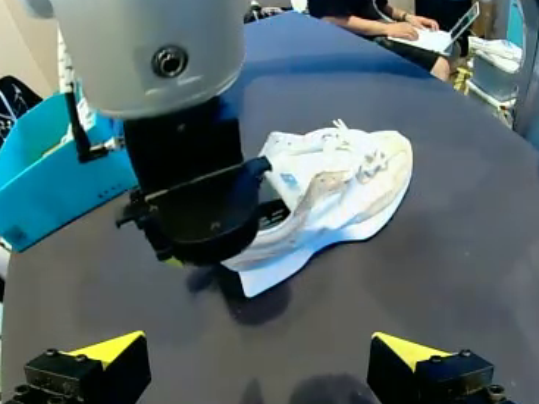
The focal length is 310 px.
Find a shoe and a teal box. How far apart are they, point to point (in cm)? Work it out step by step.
Shoe: pixel (341, 179), depth ≈ 29.6 cm
Teal box: pixel (34, 194), depth ≈ 42.6 cm
Difference in the image plane ≈ 46.4 cm
Depth difference = 42.6 − 29.6 = 13.0 cm
Straight-line distance = √(difference in the image plane² + depth difference²) = √(46.4² + 13.0²) = 48.2 cm
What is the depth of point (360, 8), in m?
1.095
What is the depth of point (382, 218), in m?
0.343
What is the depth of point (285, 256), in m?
0.324
